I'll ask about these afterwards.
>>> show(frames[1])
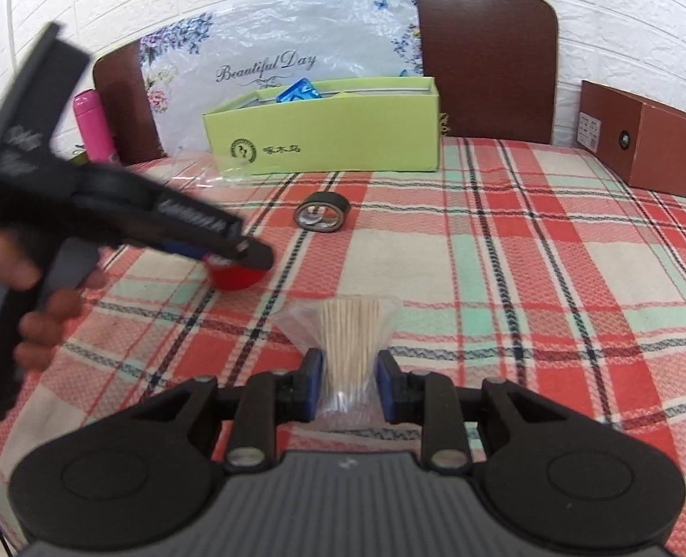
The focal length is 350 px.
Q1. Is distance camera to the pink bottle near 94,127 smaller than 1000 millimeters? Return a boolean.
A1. true

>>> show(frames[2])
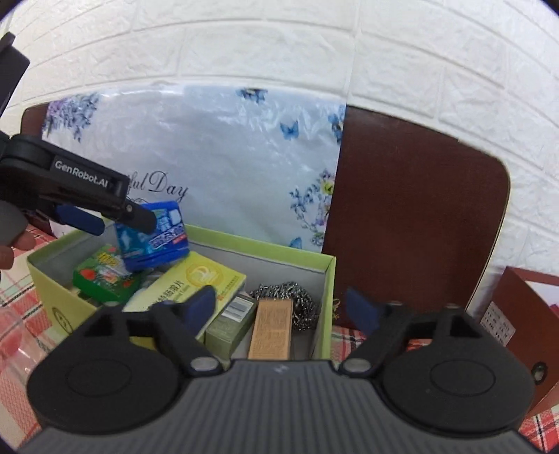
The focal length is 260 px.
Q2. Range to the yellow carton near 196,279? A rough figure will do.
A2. 222 millimeters

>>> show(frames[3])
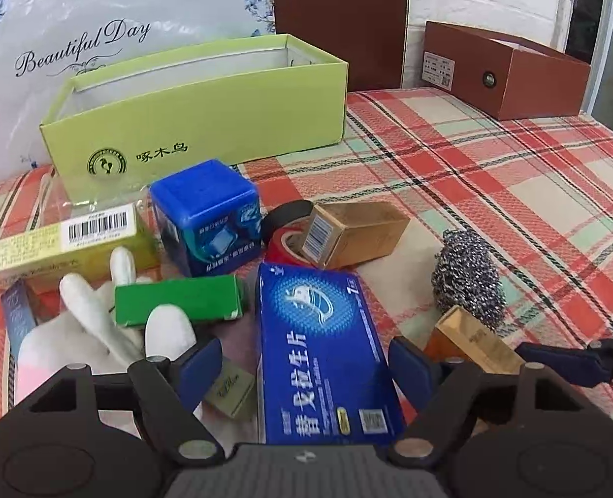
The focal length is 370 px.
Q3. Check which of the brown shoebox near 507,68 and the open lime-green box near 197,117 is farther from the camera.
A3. the brown shoebox

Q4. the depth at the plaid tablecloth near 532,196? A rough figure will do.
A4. 320 millimeters

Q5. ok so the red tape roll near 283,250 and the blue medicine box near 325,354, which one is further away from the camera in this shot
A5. the red tape roll

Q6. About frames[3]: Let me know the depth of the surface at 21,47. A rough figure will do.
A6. 273 millimeters

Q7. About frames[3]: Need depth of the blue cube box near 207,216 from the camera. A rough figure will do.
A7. 198 millimeters

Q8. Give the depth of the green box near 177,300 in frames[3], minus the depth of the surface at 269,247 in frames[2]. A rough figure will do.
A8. -109 millimeters

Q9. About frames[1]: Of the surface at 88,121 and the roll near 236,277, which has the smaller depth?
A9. the roll near 236,277

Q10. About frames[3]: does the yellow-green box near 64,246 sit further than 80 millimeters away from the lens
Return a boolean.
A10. true

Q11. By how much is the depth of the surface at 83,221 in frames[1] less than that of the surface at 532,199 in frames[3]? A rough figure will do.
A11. 202 millimeters

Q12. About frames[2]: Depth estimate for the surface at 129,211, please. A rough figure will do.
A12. 158 millimeters

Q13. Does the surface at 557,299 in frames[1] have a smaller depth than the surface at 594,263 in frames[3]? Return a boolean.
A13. true

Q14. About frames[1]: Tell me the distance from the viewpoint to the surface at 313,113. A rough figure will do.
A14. 342 millimeters

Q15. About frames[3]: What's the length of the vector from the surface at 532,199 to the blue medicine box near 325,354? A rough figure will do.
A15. 297 millimeters

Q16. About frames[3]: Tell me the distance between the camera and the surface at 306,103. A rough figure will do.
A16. 318 millimeters

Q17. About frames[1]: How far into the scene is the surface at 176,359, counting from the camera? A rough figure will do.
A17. 192 millimeters

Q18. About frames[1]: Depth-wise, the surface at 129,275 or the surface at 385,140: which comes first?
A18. the surface at 129,275

